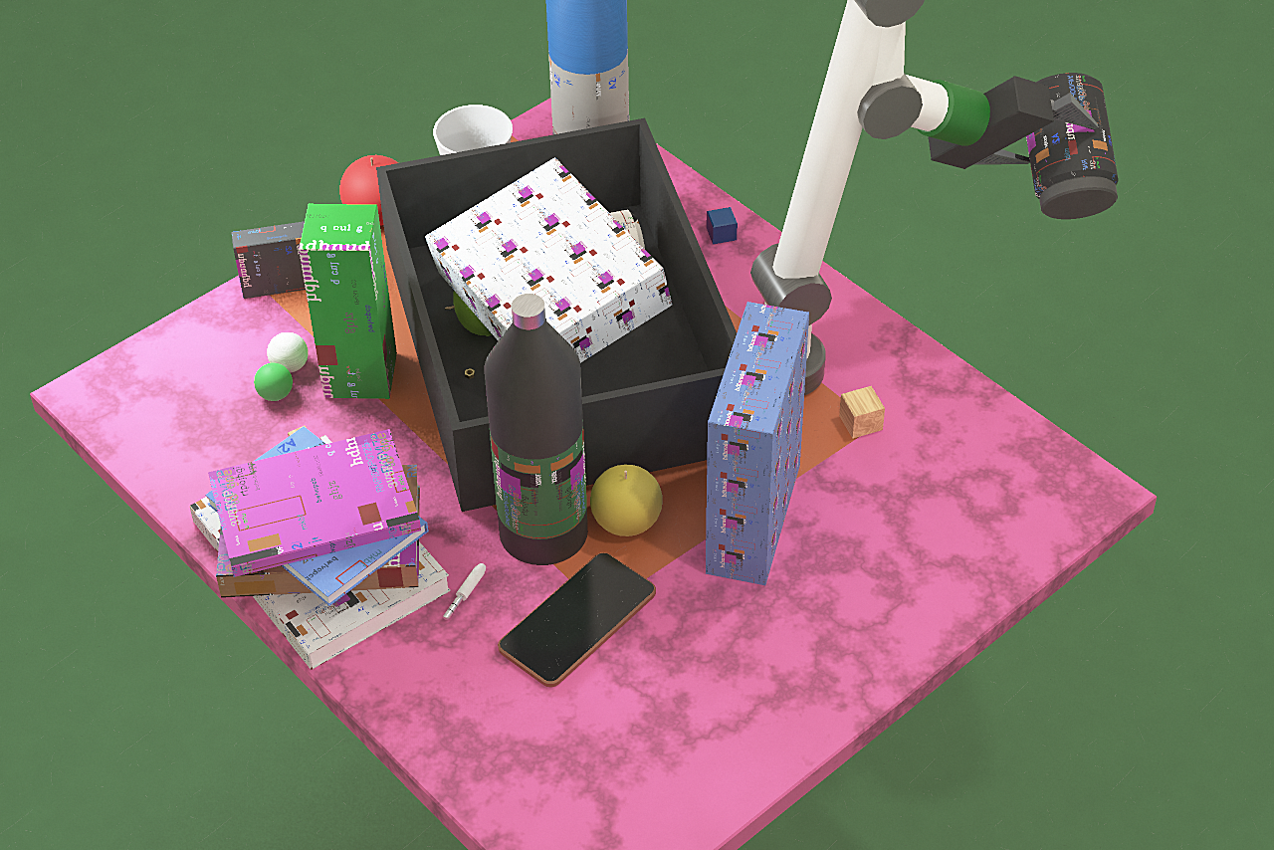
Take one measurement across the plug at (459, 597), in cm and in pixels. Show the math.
Real size ≈ 6.7 cm
Opposite edges: (445, 618), (483, 564)
Apparent size = √((483 − 445)² + (618 − 564)²) = 66 px
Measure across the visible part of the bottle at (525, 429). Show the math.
Real size ≈ 8.5 cm
Opposite edges: (490, 431), (583, 427)
Apparent size = √((583 − 490)² + (431 − 427)²) = 93 px
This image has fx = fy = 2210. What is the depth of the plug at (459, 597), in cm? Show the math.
Depth = focal length × real size ÷ apparent size = 2210 × 6.7 ÷ 66 = 224.3 cm
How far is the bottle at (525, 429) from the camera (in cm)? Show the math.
Depth = focal length × real size ÷ apparent size = 2210 × 8.5 ÷ 93 = 202.0 cm
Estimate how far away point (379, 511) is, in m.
2.089
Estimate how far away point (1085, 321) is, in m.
3.530
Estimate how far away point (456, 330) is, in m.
2.370
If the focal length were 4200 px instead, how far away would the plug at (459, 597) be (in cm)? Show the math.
Depth = focal length × real size ÷ apparent size = 4200 × 6.7 ÷ 66 = 426.4 cm
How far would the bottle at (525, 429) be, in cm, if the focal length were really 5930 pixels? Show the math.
Depth = focal length × real size ÷ apparent size = 5930 × 8.5 ÷ 93 = 542.0 cm
